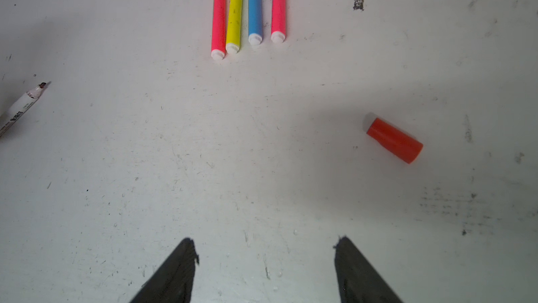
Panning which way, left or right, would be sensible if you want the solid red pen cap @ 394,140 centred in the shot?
right
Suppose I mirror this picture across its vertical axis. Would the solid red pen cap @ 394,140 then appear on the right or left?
left
